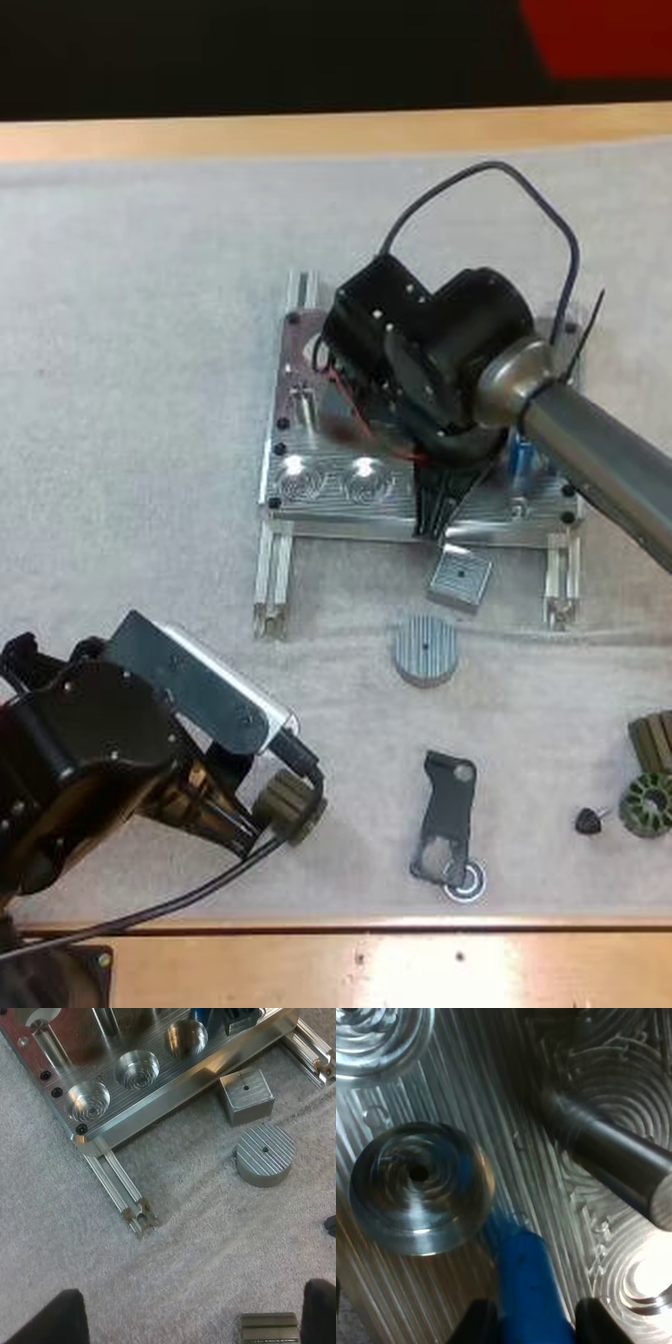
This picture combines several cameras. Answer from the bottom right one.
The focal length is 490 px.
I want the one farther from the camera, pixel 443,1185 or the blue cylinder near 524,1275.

I think pixel 443,1185.

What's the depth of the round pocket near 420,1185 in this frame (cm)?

Its depth is about 14.6 cm.

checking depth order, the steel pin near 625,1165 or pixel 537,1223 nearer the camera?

I'd say the steel pin near 625,1165.

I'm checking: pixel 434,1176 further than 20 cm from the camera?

No.

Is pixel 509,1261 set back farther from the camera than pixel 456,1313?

No.

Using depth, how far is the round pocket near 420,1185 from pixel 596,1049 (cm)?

About 6.4 cm.

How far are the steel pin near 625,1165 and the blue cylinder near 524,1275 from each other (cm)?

It comes to 3.7 cm.

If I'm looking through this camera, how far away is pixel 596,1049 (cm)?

Around 14.0 cm.

